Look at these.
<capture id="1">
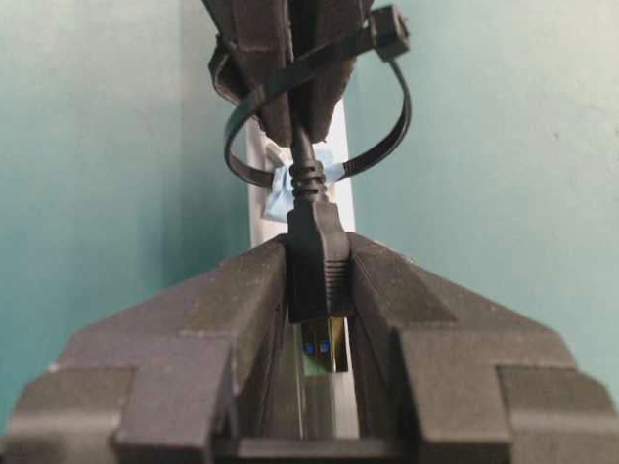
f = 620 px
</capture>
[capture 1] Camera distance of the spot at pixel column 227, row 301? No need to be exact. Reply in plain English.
96 mm.
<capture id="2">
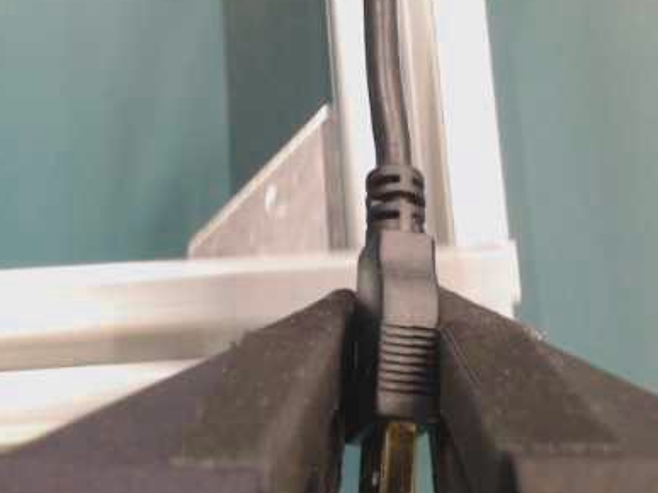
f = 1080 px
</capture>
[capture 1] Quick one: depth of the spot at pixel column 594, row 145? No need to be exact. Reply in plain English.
Its depth is about 222 mm.
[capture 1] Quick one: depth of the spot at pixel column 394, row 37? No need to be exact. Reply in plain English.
The depth is 111 mm.
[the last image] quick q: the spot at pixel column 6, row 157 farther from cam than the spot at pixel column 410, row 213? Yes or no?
Yes
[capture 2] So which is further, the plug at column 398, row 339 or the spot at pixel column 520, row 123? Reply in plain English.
Probably the spot at pixel column 520, row 123.
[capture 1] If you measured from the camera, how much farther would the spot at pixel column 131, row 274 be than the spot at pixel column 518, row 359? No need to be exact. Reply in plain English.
Estimated 119 mm.
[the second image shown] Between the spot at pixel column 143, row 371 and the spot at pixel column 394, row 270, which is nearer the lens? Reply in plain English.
The spot at pixel column 394, row 270.
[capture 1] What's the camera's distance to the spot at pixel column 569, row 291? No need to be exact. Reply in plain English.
206 mm from the camera.
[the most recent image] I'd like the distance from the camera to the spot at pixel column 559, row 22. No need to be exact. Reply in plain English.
Maybe 236 mm.
